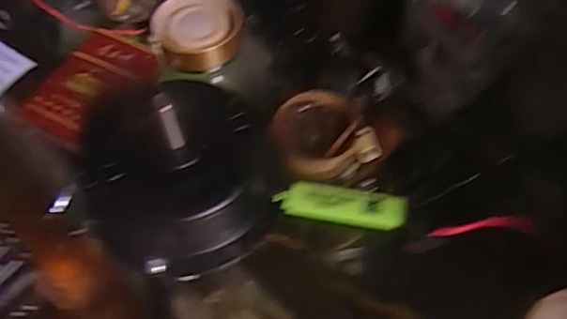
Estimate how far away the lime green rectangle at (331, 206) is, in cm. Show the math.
Opposite edges: (272, 196), (407, 217)
Actual span ~ 8.2 cm
Span in pixels = sqrt((407 - 272)**2 + (217 - 196)**2) = 137 px
Focal length ~ 530 px
Distance from the camera = focal length * actual span / span in pixels = 530 * 8.2 / 137 = 31.7 cm
